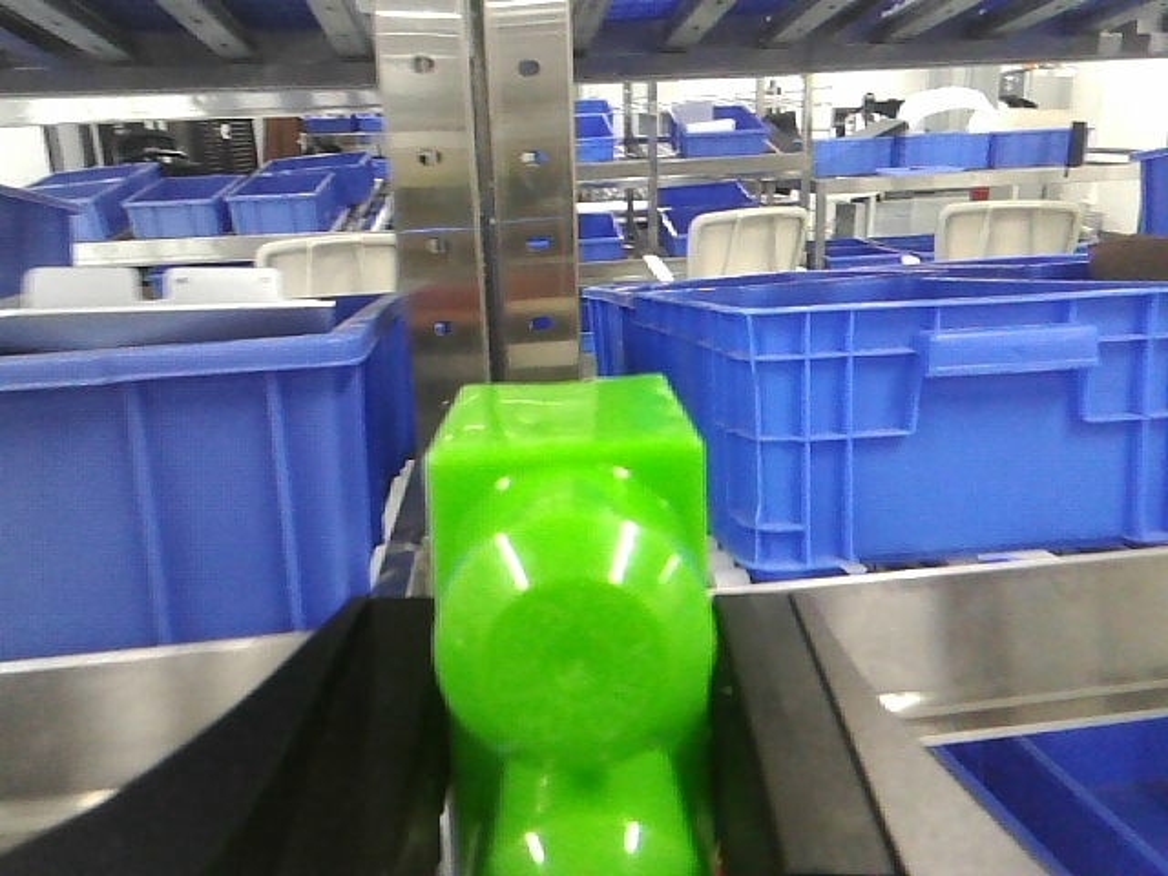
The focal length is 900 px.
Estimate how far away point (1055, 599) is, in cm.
48.1
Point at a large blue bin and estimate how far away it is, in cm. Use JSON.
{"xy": [895, 411], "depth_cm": 52.7}
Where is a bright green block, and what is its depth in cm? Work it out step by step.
Pixel: (570, 604)
Endpoints: (434, 635), (715, 623)
Span in the image = √((715 - 434)² + (635 - 623)²) = 281 px
True span ≈ 2.8 cm
Distance = focal length · true span / span in the image = 900 · 2.8 / 281 = 9.0 cm
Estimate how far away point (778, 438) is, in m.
0.522
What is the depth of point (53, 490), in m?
0.418
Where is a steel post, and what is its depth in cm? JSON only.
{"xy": [477, 203], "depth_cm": 50.4}
